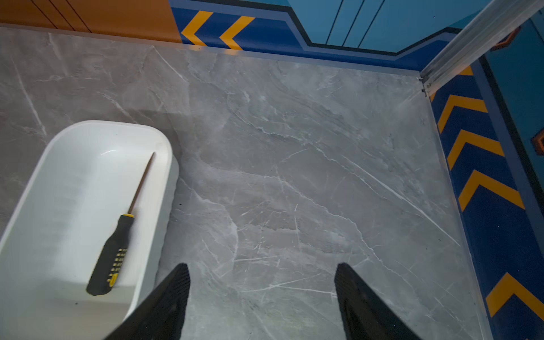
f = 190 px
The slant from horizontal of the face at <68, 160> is 85 deg.
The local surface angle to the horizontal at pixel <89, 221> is 2 deg.
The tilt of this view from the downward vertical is 19 deg.
